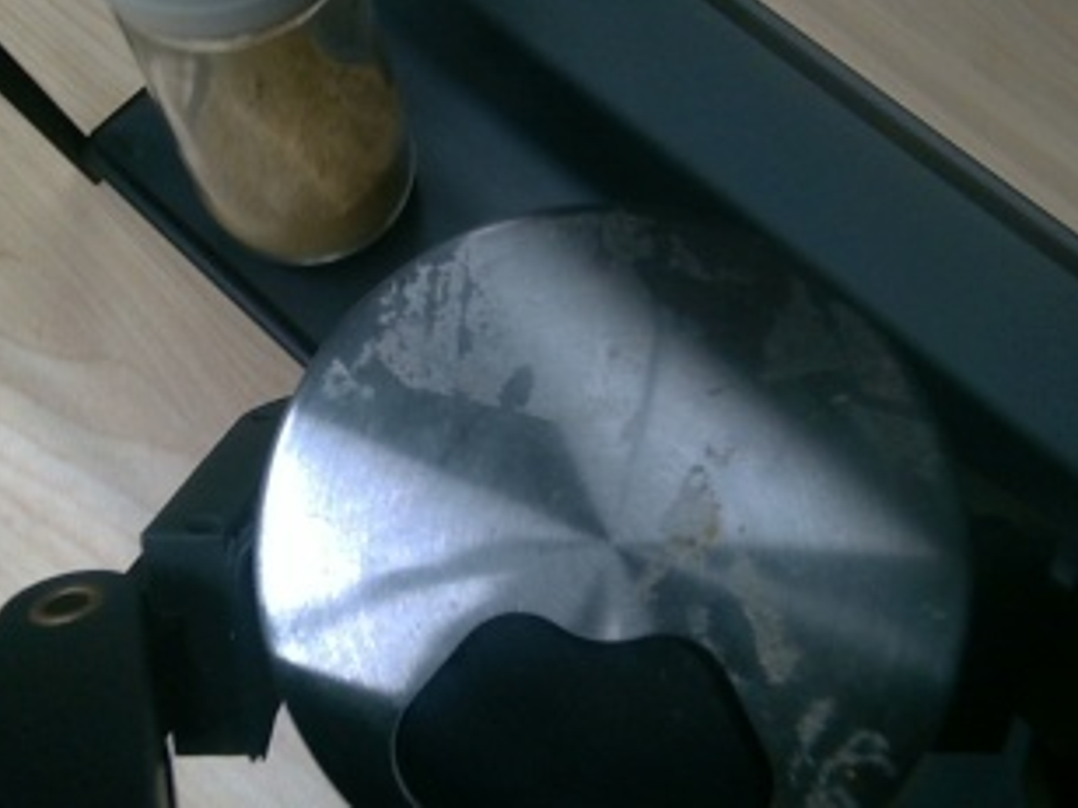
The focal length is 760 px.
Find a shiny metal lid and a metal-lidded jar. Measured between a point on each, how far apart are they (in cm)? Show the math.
Shiny metal lid: at (610, 445), depth ≈ 7.3 cm
Metal-lidded jar: at (253, 40), depth ≈ 17.9 cm
Gap in the image plane ≈ 11.1 cm
Depth gap = 17.9 - 7.3 = 10.6 cm
Straight-line distance = √(gap in the image plane² + depth gap²) = √(11.1² + 10.6²) = 15.3 cm
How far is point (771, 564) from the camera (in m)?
0.070
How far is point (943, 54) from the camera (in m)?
0.308
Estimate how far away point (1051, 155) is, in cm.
29.9
